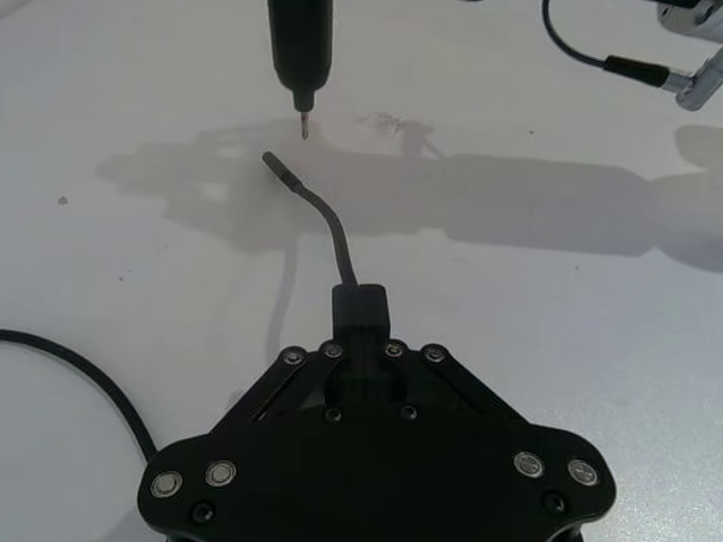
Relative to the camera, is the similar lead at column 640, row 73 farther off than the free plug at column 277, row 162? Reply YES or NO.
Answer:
NO
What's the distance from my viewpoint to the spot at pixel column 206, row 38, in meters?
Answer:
0.378 m
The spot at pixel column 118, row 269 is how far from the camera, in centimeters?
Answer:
26.4 cm
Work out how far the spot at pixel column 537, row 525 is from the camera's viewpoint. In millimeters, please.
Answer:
97 mm
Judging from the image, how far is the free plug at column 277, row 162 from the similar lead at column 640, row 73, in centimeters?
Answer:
19.5 cm
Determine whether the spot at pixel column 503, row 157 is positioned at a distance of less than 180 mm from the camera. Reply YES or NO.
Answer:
NO
